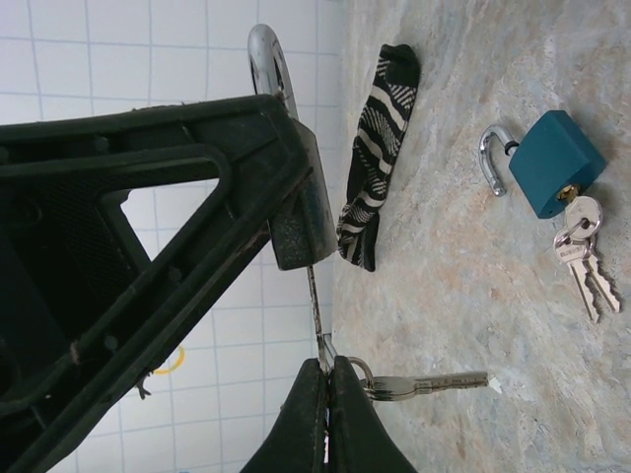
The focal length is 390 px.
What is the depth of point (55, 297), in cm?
8.2
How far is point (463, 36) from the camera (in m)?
0.259
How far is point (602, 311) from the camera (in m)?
0.162
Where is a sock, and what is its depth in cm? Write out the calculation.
Location: (380, 148)
Opposite edges: (350, 262), (403, 44)
Size in pixels = √((403 − 350)² + (262 − 44)²) = 224 px
Real size ≈ 24.8 cm
Distance = focal length × real size / size in pixels = 390 × 24.8 / 224 = 43.2 cm
